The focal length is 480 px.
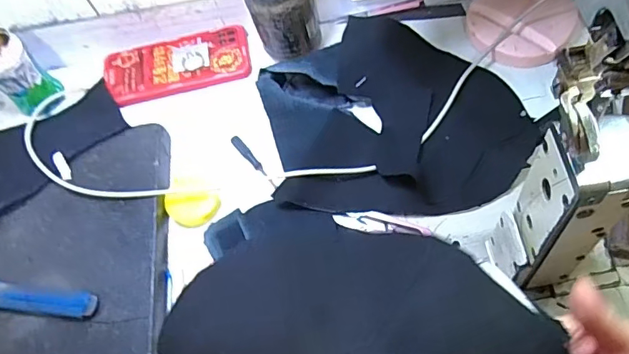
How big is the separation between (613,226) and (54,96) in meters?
0.589

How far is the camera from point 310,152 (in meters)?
0.474

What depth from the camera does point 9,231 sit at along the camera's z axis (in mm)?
480

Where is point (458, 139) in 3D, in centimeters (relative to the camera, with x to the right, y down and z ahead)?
(14.2, -3.6, 45.9)

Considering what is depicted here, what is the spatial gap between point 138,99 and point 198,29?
10.8 cm

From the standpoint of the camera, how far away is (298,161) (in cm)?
47.0

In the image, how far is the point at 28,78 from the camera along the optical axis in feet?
1.781

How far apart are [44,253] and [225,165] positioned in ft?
0.576

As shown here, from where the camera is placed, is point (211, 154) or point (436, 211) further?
point (211, 154)

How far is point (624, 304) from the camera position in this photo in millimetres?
359

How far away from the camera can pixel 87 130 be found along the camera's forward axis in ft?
1.726

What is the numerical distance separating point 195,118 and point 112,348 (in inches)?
9.50

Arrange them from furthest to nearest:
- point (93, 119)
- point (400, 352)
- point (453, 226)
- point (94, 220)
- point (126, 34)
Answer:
point (126, 34) → point (93, 119) → point (94, 220) → point (453, 226) → point (400, 352)

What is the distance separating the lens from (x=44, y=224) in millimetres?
474

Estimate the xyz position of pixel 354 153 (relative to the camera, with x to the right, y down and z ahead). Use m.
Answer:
(0.041, -0.022, 0.470)

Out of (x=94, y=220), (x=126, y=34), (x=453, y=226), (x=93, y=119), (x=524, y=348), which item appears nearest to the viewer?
(x=524, y=348)

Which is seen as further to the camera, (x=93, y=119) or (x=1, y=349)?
(x=93, y=119)

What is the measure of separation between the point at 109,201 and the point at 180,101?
133 mm

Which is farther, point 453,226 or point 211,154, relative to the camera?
point 211,154

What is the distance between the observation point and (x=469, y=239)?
40.1cm

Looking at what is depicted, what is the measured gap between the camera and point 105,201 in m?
0.475

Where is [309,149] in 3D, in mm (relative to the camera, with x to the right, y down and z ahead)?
(-2, -25, 476)

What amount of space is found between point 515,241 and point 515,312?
0.371ft
